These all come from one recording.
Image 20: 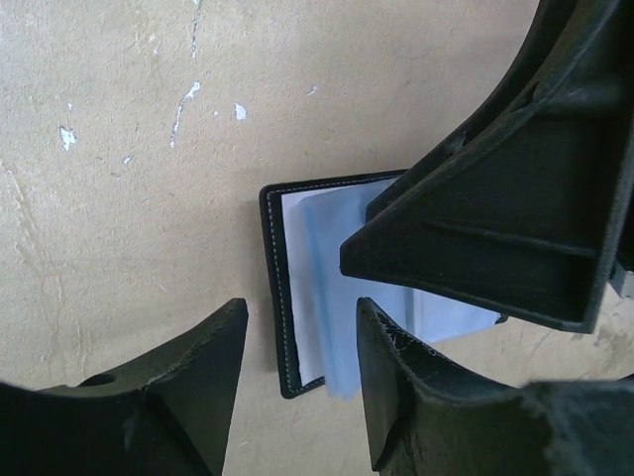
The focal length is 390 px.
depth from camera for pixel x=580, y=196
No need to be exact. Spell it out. Ten centimetres
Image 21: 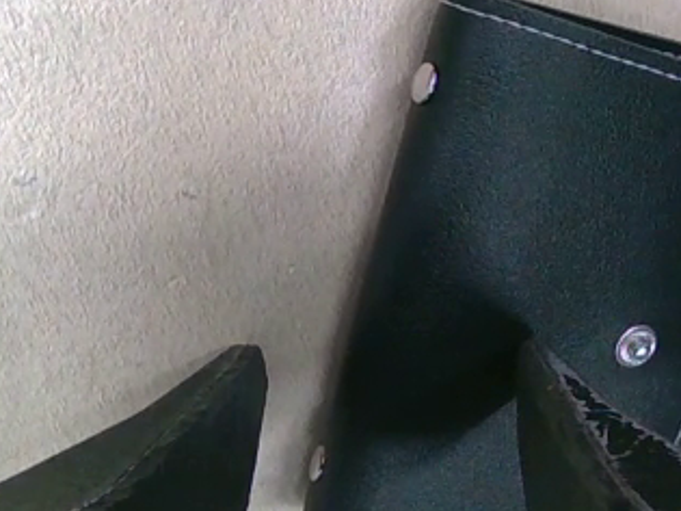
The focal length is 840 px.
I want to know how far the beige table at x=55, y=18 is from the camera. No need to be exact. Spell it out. Thirteen centimetres
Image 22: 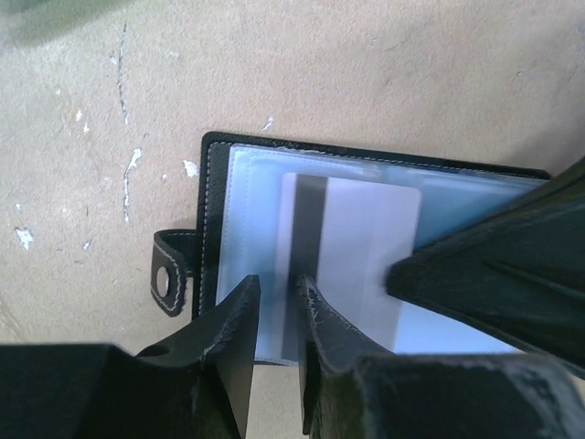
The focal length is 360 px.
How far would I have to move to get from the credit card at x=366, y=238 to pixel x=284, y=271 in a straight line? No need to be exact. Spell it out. Four centimetres
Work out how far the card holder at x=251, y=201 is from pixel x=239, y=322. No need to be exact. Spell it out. Seven centimetres
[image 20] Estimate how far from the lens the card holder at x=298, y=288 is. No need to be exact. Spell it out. Nineteen centimetres
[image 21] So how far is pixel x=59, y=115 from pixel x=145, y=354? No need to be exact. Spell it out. Four centimetres
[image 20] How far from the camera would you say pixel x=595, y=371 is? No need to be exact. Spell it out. Thirty centimetres
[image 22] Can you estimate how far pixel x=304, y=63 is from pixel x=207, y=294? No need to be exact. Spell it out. Eleven centimetres
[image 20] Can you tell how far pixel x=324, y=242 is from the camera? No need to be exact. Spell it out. Nineteen centimetres
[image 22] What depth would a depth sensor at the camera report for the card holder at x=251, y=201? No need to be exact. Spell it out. Fifteen centimetres
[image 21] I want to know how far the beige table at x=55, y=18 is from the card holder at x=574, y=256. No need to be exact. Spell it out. Nine centimetres
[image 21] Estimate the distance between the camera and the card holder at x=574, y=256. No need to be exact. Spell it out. Fourteen centimetres
